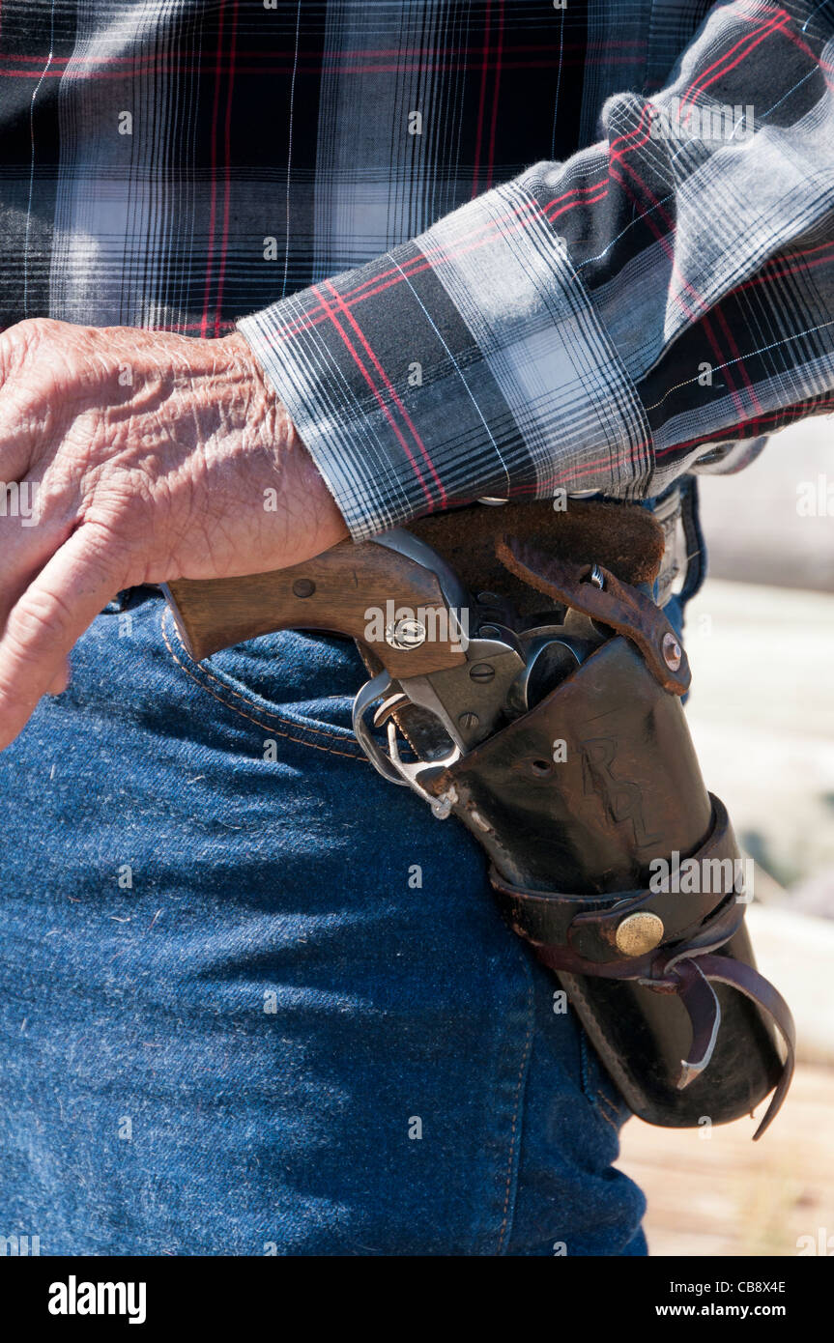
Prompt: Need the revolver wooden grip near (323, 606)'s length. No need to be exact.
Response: About 0.10 m.

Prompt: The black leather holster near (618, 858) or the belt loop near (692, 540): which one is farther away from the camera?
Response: The belt loop sits farther back.

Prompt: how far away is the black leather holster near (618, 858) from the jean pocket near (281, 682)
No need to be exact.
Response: approx 0.15 m

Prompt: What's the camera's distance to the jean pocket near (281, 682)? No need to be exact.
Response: The camera is 0.67 m from the jean pocket near (281, 682).

